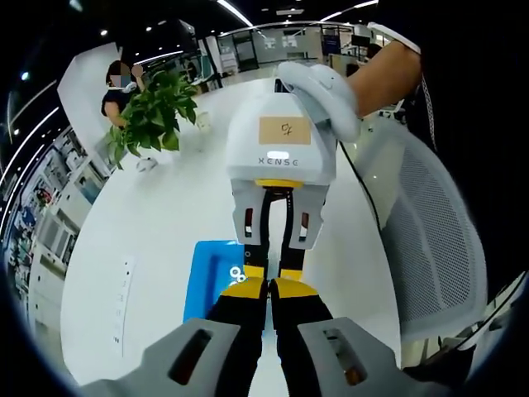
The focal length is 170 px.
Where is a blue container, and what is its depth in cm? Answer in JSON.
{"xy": [217, 264], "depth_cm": 30.8}
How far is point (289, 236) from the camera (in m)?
0.157
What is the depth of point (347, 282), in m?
0.248
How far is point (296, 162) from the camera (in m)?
0.082
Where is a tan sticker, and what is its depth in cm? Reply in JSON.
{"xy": [276, 130], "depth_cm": 8.3}
